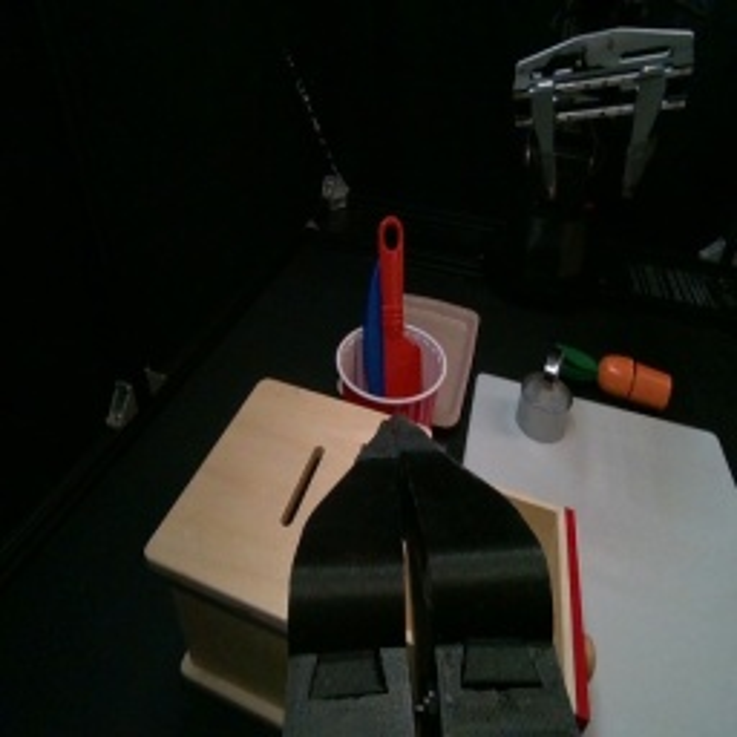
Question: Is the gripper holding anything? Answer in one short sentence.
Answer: No, the gripper's fingers look closed with nothing visible between them.

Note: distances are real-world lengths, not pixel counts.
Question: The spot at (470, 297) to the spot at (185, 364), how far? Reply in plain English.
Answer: The distance separating the spot at (470, 297) and the spot at (185, 364) is roughly 35.9cm.

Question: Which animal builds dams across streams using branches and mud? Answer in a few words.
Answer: The beaver

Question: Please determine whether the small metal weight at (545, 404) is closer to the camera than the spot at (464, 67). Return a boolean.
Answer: true

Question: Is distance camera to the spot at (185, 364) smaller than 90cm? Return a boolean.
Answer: true

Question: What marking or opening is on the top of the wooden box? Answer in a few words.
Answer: A long, narrow slot

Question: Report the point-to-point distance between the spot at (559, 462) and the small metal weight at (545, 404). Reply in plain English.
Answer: The spot at (559, 462) and the small metal weight at (545, 404) sit about 4.3cm from each other.

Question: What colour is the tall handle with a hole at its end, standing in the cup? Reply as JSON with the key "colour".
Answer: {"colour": "red"}

